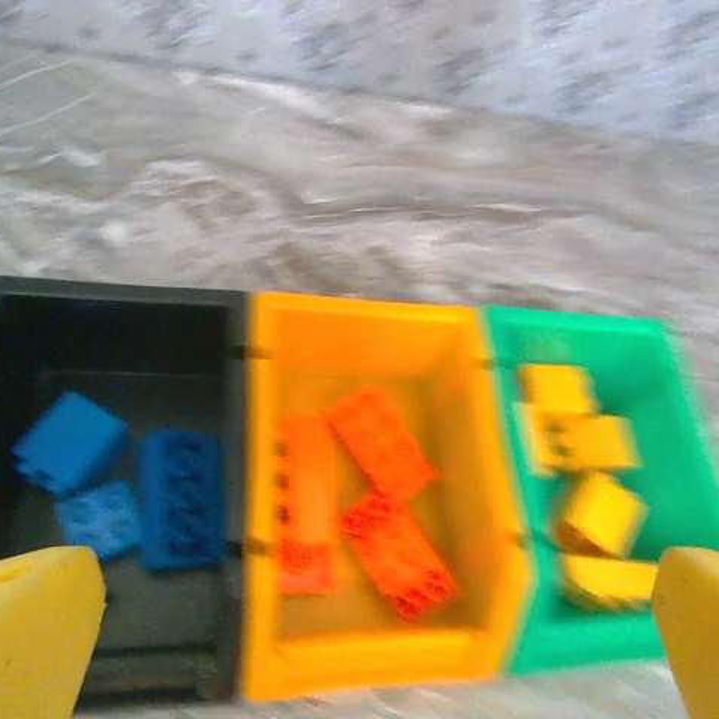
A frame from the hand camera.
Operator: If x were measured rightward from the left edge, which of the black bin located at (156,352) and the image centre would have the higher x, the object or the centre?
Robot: the centre
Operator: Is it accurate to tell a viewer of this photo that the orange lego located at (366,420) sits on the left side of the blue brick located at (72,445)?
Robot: no
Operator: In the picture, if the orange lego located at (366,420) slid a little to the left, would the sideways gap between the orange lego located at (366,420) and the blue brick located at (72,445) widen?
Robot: no
